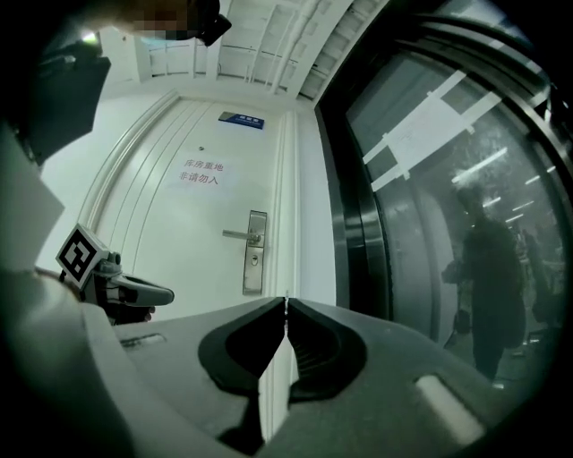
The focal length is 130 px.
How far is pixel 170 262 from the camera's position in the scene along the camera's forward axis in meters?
0.380

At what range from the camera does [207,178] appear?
0.508 metres

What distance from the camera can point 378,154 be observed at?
519 mm

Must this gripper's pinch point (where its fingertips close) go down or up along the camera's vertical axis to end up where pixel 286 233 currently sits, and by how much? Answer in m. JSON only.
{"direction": "up", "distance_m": 0.034}

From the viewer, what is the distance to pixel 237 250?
48.0 cm

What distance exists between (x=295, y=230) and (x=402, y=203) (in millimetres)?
429

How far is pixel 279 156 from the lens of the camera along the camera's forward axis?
0.648 metres

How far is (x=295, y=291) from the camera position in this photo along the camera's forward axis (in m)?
0.454

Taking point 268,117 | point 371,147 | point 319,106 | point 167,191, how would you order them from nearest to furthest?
point 167,191 → point 371,147 → point 268,117 → point 319,106

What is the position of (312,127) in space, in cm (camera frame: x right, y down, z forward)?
(18.3, -73.9, 84.5)

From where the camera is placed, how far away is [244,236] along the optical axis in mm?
447

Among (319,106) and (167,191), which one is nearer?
(167,191)

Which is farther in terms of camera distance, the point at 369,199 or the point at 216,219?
the point at 369,199

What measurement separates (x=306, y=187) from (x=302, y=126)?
1.756 feet

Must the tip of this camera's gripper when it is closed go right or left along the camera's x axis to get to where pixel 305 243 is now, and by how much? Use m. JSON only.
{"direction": "right", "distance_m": 0.079}

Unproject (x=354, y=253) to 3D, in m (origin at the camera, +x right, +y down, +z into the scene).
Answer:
(0.276, 0.107, 0.524)

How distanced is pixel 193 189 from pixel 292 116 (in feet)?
2.616

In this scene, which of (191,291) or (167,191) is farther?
(167,191)

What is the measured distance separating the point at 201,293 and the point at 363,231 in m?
0.707

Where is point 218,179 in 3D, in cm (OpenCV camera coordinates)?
(-29.8, -21.1, 52.6)

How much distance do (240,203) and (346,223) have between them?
1.499 ft

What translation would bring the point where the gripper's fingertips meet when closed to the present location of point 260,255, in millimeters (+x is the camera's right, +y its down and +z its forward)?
(-94, 50, 388)

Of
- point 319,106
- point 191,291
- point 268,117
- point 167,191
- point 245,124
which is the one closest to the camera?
point 191,291

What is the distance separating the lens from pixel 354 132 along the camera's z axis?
2.221ft

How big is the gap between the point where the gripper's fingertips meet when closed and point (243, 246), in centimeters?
41.8

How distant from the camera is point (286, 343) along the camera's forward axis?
0.387 meters

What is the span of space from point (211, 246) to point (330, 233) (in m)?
0.503
